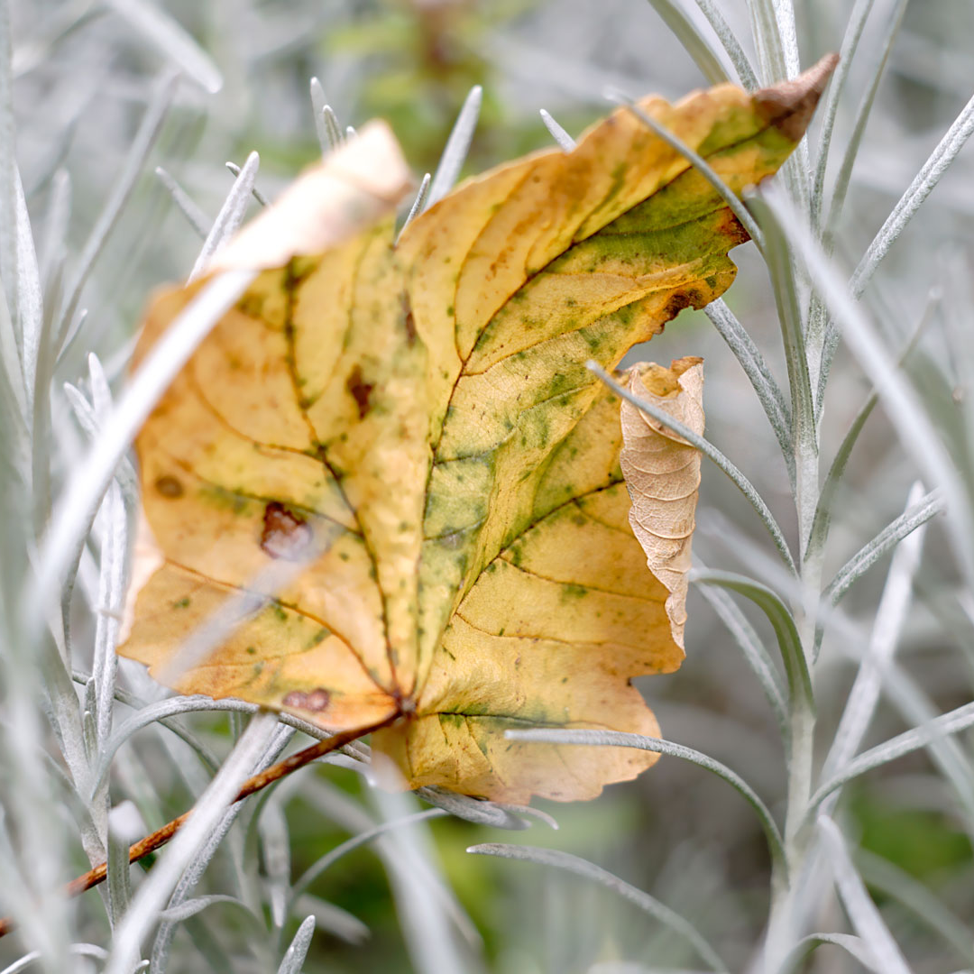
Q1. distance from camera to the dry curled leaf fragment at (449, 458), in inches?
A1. About 5.0 in.

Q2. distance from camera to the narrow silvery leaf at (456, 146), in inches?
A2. About 5.7 in.

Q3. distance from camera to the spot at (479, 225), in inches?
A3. About 4.7 in.

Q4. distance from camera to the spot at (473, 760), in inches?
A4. About 5.3 in.

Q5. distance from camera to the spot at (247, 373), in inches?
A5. About 4.5 in.

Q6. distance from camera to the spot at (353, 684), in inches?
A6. About 4.9 in.

